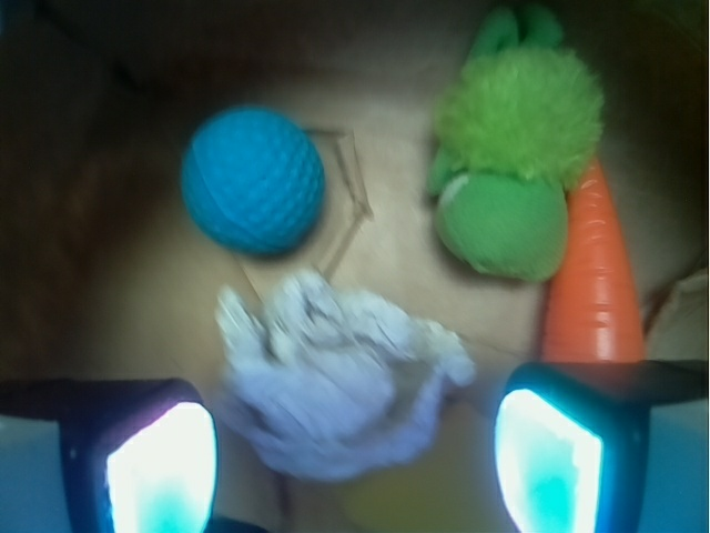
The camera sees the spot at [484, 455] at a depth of 5 in.
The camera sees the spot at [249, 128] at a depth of 4 in.
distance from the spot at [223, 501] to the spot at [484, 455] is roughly 4 in
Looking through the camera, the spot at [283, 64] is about 5 in away.
